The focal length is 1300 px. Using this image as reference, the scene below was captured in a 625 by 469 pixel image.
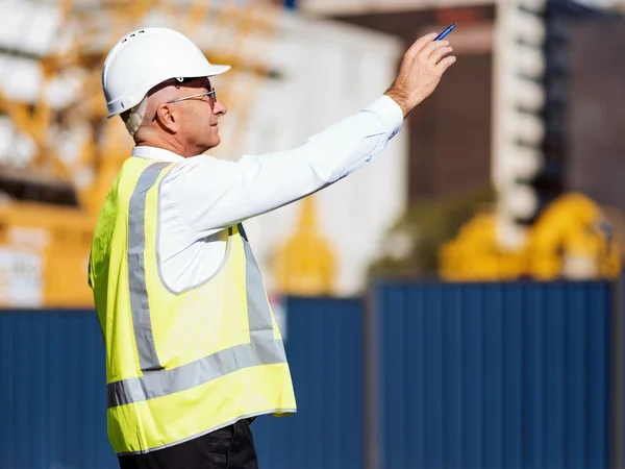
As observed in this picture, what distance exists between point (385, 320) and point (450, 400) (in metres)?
0.96

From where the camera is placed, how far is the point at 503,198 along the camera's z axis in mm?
79750

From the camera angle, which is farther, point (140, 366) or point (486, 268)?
point (486, 268)

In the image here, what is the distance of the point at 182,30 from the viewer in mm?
42250

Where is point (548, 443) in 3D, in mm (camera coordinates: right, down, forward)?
(2033, 1800, 11172)

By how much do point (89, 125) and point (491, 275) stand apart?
15.6m

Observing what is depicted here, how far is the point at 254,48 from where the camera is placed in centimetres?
5144

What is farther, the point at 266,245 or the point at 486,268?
the point at 266,245

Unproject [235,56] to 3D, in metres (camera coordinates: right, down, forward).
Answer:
(-2.69, -6.23, 45.47)

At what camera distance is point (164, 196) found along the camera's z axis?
2936 millimetres

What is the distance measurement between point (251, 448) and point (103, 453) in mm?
9710

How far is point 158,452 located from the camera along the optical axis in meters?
2.98

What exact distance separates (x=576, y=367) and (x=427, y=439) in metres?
1.55

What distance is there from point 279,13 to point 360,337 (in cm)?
5035

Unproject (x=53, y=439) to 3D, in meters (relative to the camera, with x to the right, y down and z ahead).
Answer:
(-2.53, 2.00, 12.66)

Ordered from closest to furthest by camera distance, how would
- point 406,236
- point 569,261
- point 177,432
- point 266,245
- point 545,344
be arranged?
point 177,432 → point 545,344 → point 569,261 → point 266,245 → point 406,236

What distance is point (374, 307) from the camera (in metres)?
12.1

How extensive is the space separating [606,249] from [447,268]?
5.94 meters

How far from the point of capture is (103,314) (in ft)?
10.4

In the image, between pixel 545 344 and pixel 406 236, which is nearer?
pixel 545 344

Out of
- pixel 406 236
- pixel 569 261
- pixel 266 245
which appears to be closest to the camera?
pixel 569 261

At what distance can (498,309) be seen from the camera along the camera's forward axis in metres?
11.6

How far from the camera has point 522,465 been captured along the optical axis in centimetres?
1120
